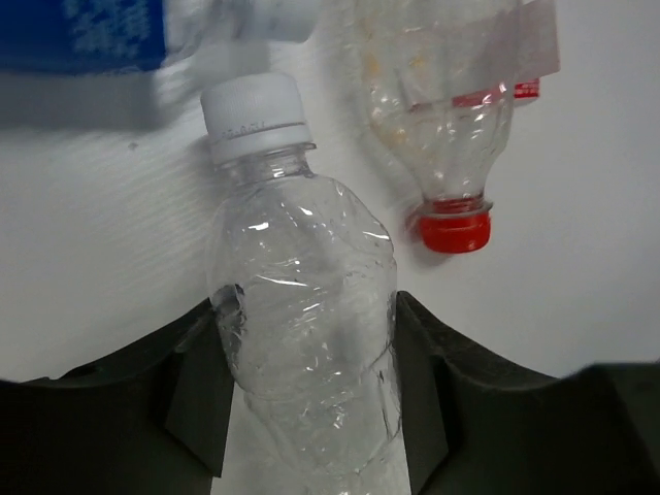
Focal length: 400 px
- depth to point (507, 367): 77 millimetres.
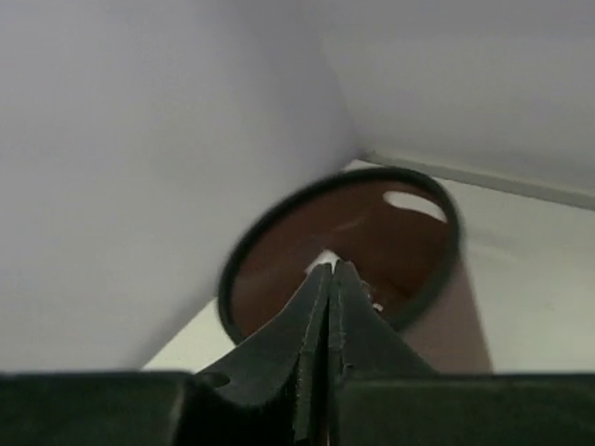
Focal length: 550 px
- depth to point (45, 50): 641 millimetres.
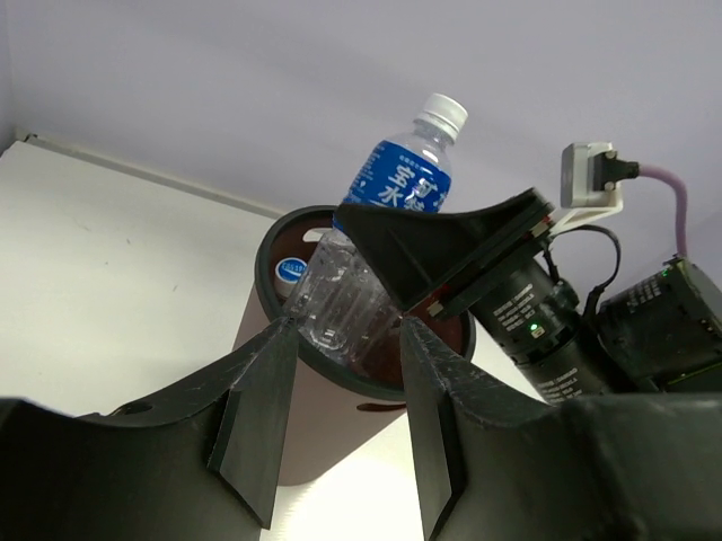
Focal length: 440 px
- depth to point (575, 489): 36 millimetres.
